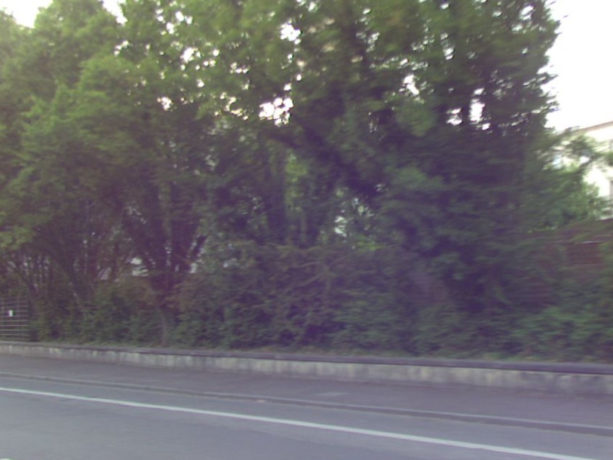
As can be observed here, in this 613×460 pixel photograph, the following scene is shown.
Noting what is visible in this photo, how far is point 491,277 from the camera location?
49.8 ft

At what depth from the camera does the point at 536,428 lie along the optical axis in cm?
991

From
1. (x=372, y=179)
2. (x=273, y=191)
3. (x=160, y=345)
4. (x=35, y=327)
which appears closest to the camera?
(x=372, y=179)

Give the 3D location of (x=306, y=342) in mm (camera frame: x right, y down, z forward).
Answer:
(19, 2616, 17859)

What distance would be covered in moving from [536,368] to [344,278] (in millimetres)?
5851

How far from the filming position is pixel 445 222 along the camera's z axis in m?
13.8

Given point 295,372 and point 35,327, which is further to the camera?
point 35,327

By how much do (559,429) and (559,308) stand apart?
14.0 ft

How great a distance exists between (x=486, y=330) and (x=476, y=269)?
1479 mm

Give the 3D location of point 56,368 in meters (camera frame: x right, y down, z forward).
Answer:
(-8.49, 4.60, 25.77)

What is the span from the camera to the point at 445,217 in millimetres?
13663

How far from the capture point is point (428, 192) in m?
13.1

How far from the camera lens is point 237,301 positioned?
759 inches

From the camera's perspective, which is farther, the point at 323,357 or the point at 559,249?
the point at 323,357

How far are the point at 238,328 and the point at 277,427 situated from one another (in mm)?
9102

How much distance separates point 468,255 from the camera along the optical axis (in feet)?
49.9

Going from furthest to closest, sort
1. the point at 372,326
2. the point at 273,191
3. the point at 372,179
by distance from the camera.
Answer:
the point at 273,191 > the point at 372,326 > the point at 372,179

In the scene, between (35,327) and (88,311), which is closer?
(88,311)

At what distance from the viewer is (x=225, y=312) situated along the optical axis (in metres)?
19.9

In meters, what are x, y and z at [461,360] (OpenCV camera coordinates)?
(3.07, 2.49, 14.53)

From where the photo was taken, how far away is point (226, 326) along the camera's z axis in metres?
19.8

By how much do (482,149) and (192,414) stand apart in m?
6.83

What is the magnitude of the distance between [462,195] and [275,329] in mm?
6635
